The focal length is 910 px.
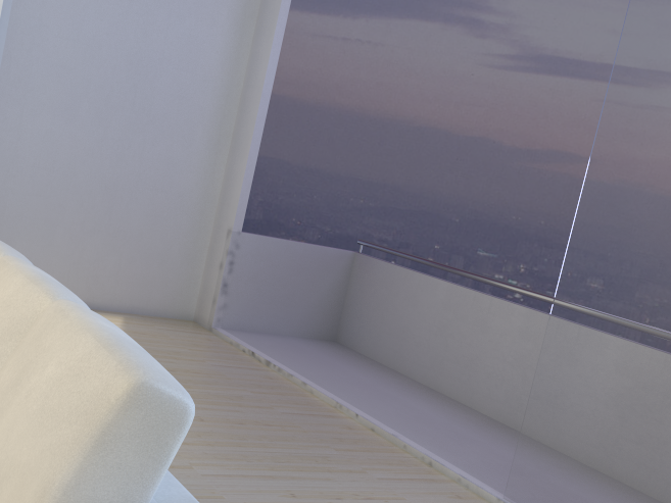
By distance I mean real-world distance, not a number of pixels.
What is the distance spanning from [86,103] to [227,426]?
9.52ft

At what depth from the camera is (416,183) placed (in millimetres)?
9709

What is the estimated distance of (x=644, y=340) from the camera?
3.70 meters

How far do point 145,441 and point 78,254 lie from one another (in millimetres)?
4936

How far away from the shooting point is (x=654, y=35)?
389 cm

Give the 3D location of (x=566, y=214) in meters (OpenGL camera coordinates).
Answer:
(2.30, 0.37, -9.29)

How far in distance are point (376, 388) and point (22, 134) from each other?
2.92 m

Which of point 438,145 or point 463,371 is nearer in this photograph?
point 463,371

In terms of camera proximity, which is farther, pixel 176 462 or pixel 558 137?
pixel 558 137

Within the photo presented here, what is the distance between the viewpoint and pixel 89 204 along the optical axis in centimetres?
636

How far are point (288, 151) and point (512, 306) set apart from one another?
15.8ft

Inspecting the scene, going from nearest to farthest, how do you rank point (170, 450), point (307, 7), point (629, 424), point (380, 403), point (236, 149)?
point (170, 450)
point (629, 424)
point (380, 403)
point (236, 149)
point (307, 7)

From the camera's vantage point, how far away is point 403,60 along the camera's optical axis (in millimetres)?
9742

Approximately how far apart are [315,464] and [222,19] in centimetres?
376

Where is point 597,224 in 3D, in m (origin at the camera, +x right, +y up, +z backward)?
(1.12, 0.11, -3.98)

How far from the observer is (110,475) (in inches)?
65.5

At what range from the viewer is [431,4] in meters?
9.66

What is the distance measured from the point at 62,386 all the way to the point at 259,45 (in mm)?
5226

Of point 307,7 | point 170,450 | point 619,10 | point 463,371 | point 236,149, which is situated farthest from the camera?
point 307,7

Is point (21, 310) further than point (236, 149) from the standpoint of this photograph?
No

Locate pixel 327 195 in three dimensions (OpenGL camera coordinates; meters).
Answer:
(-0.09, 0.62, -9.99)

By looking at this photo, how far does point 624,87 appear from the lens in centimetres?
397

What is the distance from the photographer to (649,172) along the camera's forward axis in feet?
12.5
